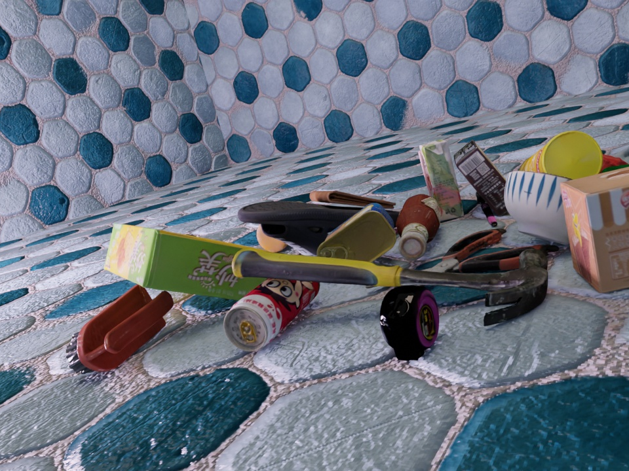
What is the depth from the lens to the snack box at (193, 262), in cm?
78.9
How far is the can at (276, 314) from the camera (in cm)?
65.5
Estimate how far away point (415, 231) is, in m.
0.791
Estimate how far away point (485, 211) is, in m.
0.921
